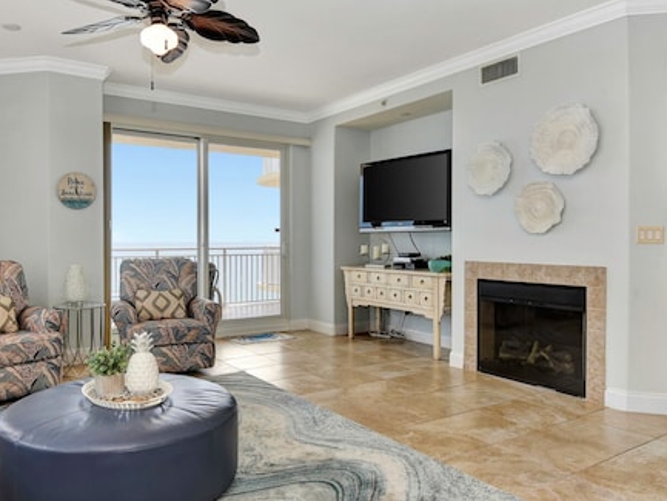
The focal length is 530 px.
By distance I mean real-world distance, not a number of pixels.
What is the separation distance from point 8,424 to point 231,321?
4428 millimetres

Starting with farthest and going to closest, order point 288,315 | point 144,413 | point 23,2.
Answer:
1. point 288,315
2. point 23,2
3. point 144,413

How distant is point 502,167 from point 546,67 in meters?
0.81

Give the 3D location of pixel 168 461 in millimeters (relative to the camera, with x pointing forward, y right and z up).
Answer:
(1956, -636, -814)

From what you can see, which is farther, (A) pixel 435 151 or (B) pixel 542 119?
(A) pixel 435 151

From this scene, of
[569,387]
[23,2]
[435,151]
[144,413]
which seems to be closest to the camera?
[144,413]

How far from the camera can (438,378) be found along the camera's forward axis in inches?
179

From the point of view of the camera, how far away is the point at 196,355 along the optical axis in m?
4.42

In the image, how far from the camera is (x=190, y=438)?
203cm

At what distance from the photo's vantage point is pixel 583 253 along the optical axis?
409cm

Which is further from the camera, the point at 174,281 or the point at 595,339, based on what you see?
the point at 174,281

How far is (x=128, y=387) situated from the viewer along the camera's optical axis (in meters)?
2.32

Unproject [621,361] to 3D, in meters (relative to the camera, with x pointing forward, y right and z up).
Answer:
(3.86, 1.98, -0.78)

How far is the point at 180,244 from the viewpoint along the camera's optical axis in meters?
6.16

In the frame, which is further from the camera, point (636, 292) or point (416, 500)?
point (636, 292)

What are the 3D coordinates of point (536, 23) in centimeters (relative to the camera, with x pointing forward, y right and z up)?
(421, 152, 171)

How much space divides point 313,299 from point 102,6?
4294 millimetres

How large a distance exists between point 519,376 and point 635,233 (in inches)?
56.0

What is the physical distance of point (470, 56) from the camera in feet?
15.9

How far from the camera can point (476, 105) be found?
15.8ft

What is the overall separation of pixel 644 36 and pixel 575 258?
1564mm

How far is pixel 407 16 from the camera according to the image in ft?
13.1

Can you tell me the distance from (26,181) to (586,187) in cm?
469
